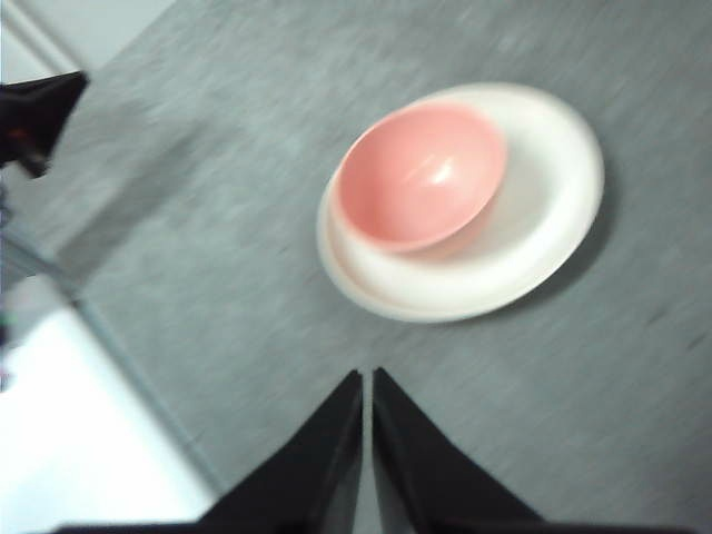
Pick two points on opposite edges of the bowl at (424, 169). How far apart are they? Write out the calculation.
Actual size: about 11.7 cm
Opposite edges: (360, 234), (480, 113)
Size in the image = sqrt((480 - 360)^2 + (234 - 113)^2) = 170 px
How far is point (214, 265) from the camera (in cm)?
44.6
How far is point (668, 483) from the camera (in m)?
0.256
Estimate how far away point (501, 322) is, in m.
0.329
